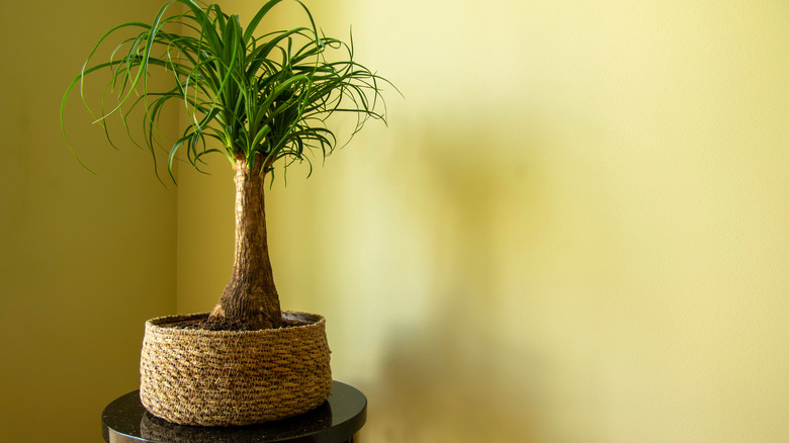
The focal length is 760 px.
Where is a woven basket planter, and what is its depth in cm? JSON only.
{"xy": [233, 370], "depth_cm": 103.2}
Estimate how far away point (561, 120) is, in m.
1.19
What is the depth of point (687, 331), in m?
1.07
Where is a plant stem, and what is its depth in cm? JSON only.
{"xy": [249, 261], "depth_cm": 113.9}
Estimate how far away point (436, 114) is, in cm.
133.3
